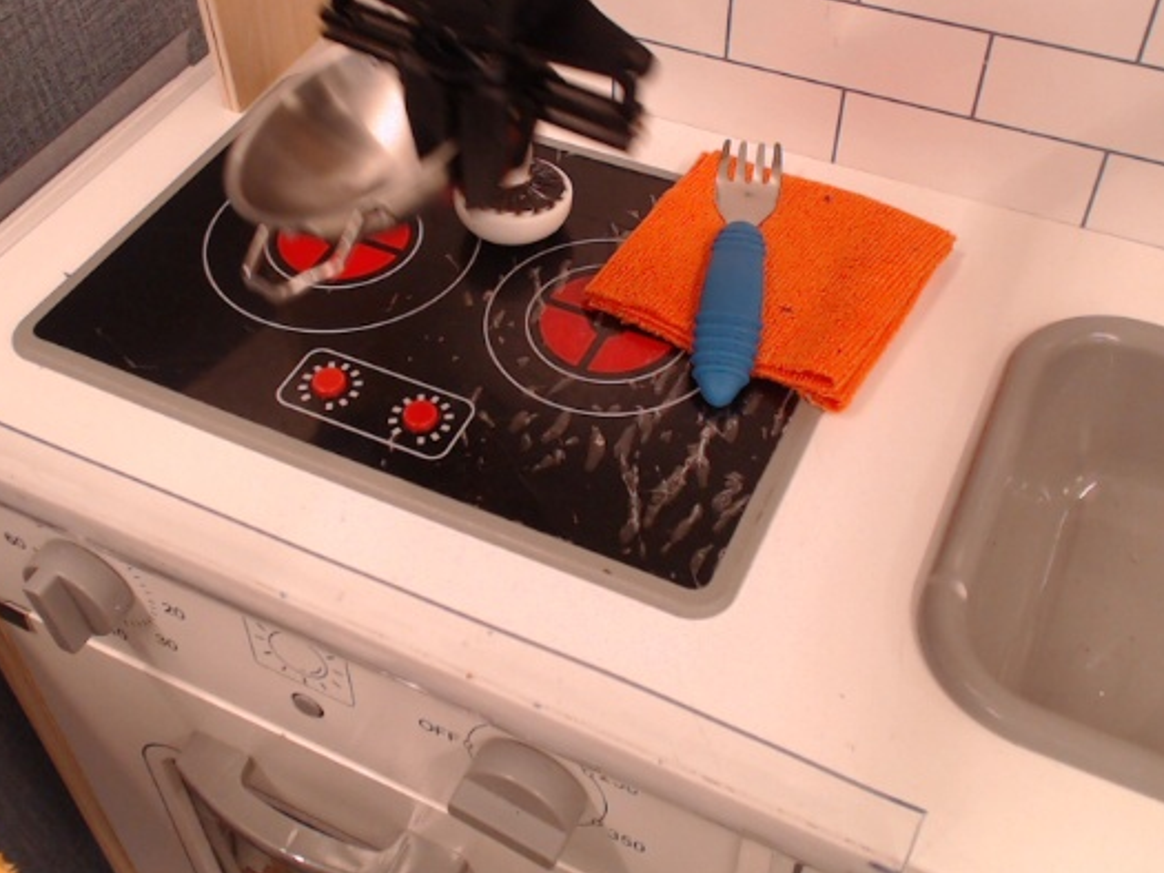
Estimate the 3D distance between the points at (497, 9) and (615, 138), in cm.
4.7
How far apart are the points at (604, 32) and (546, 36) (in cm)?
1.6
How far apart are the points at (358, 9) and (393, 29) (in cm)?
1.4
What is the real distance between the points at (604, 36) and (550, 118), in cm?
2.7
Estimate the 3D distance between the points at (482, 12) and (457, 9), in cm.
0.8
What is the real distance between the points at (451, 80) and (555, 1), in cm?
3.7
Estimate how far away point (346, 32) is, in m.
0.389
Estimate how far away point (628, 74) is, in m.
0.352
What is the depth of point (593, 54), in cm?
35.6
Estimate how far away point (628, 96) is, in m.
0.360
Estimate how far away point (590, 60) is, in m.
0.354
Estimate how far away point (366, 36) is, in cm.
38.6
